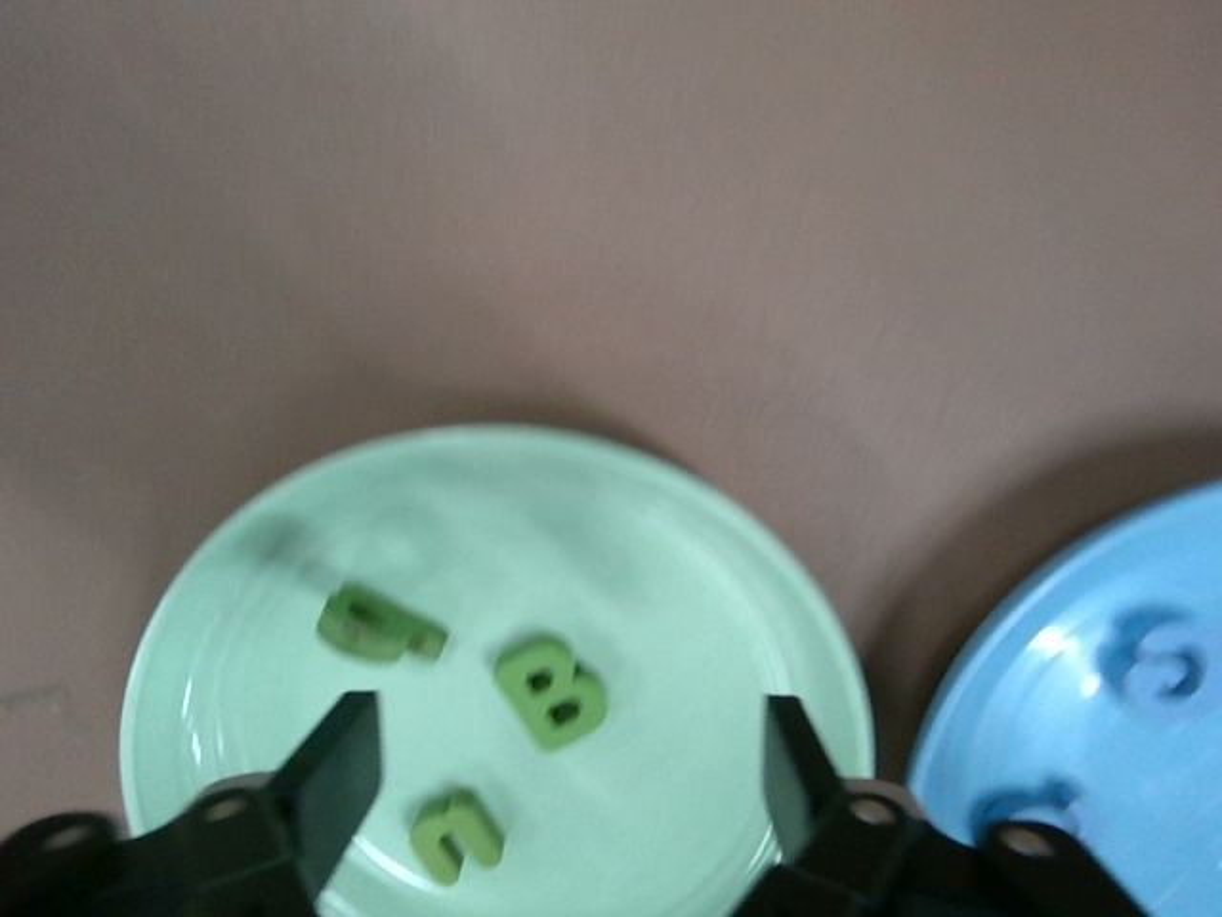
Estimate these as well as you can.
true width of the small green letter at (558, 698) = 0.8 inches
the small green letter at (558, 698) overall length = 1.2 inches
